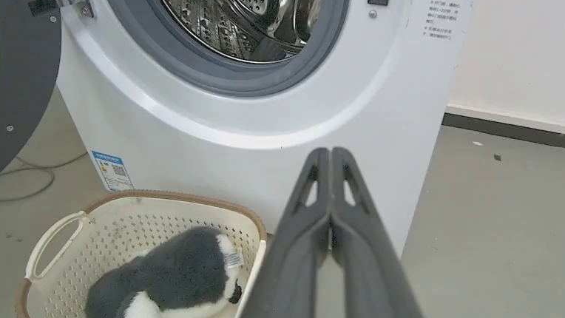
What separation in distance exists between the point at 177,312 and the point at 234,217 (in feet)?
0.505

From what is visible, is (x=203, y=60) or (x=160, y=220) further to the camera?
(x=160, y=220)

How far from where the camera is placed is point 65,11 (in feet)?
1.767

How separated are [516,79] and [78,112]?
3.126 ft

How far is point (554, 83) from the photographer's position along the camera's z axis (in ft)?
2.620

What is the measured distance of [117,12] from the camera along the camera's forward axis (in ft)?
1.711

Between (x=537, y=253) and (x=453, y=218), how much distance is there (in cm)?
16.8

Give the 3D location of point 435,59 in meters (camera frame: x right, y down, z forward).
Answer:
(0.167, -0.109, 0.376)

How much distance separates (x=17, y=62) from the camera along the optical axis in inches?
18.81

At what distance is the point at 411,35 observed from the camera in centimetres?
37.0

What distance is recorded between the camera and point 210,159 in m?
0.622

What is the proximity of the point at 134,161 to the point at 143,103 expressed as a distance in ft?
0.486

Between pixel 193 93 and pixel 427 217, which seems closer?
pixel 193 93

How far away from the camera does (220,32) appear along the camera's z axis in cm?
76.5

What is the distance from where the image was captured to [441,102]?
1.332 ft

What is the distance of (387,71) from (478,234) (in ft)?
1.592

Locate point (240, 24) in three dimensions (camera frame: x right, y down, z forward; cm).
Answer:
(-9.3, -30.3, 81.6)

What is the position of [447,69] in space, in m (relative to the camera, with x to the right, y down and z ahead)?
(0.181, -0.099, 0.378)

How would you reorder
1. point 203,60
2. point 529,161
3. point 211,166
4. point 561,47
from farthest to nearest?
point 529,161, point 561,47, point 211,166, point 203,60

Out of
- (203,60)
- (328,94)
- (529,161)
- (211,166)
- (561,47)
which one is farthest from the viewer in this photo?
(529,161)

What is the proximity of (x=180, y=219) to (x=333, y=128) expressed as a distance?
315 millimetres

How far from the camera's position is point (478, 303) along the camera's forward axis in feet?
1.986

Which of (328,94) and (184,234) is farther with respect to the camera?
(184,234)
